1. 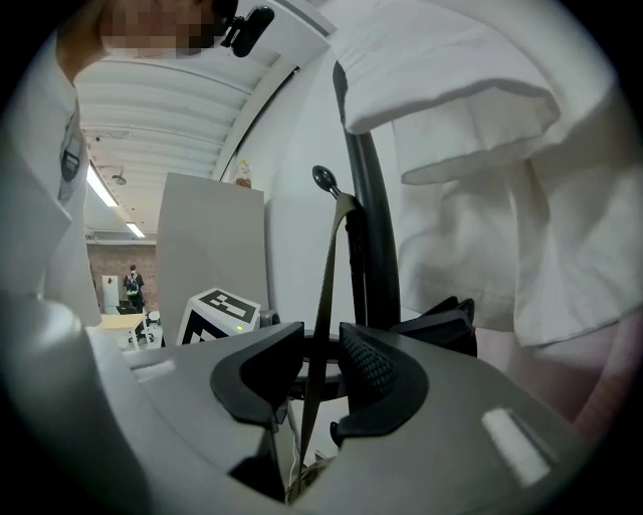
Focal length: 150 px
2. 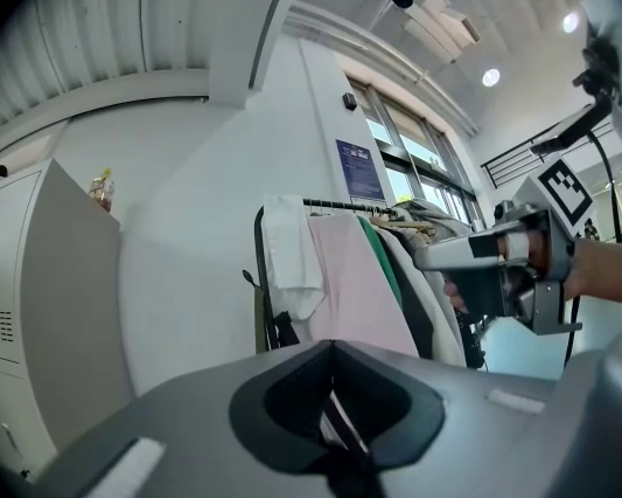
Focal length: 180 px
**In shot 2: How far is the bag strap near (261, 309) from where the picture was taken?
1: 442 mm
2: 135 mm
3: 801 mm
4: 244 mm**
1: 442 mm

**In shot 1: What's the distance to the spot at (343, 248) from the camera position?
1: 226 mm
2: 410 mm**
2: 410 mm

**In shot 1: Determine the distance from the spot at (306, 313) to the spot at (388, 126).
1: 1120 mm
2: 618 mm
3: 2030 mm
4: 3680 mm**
2: 618 mm

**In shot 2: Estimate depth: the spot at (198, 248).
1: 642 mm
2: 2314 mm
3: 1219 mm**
1: 642 mm

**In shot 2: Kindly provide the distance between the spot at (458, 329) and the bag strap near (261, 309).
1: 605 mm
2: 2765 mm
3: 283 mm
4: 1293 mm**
1: 605 mm

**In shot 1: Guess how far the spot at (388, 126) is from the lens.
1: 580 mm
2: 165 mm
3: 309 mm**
3: 309 mm

